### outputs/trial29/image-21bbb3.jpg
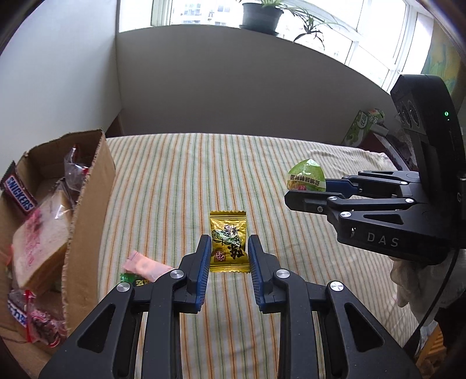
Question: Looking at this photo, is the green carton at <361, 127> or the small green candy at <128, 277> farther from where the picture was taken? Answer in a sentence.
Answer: Out of the green carton at <361, 127> and the small green candy at <128, 277>, the one further from the camera is the green carton.

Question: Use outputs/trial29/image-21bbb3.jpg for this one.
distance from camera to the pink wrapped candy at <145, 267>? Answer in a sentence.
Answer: Along the camera's viewing axis, the pink wrapped candy at <145, 267> is 135mm out.

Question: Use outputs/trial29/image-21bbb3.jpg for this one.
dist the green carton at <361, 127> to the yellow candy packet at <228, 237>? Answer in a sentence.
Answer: Measured point to point, the green carton at <361, 127> and the yellow candy packet at <228, 237> are 960mm apart.

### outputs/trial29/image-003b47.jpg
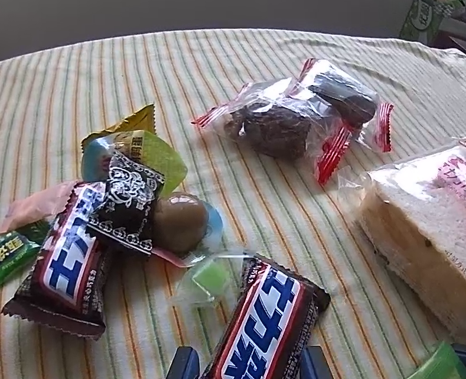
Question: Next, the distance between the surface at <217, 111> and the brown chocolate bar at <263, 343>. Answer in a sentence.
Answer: The segment joining the surface at <217, 111> and the brown chocolate bar at <263, 343> has a length of 146mm.

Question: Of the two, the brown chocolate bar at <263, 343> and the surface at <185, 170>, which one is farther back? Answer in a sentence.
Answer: Between the brown chocolate bar at <263, 343> and the surface at <185, 170>, the one lying at greater depth is the surface at <185, 170>.

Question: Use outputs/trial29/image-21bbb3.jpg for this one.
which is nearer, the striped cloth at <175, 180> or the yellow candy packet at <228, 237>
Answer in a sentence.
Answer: From the camera's viewpoint, the closer of the striped cloth at <175, 180> and the yellow candy packet at <228, 237> is the yellow candy packet.

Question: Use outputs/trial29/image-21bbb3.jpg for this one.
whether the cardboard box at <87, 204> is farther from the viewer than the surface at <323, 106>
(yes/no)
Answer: no

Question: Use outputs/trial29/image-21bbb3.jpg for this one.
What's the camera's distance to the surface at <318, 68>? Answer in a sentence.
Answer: From where the picture was taken, the surface at <318, 68> is about 519mm away.

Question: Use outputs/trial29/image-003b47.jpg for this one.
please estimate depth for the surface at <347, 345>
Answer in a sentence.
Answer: The picture puts the surface at <347, 345> at a depth of 133mm.

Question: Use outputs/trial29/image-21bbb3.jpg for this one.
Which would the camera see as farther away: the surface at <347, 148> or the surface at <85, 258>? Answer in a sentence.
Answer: In terms of distance to the camera, between the surface at <347, 148> and the surface at <85, 258> the larger belongs to the surface at <347, 148>.

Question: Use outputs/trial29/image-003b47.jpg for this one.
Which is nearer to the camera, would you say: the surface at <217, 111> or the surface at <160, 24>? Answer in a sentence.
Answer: Of the surface at <160, 24> and the surface at <217, 111>, the one nearer the lens is the surface at <217, 111>.

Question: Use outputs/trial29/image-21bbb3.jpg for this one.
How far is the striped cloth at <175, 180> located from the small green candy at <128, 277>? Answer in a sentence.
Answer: The segment joining the striped cloth at <175, 180> and the small green candy at <128, 277> has a length of 121mm.

